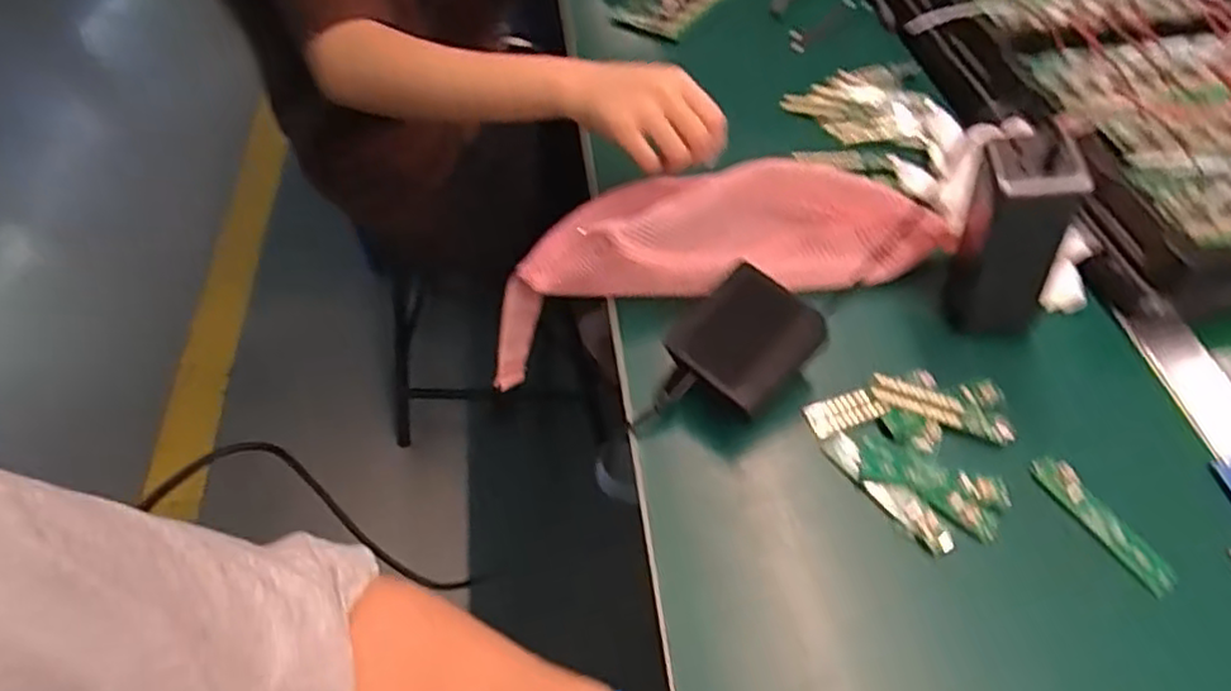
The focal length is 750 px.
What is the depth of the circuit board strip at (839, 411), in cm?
47.4
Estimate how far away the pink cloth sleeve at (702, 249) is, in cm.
56.7
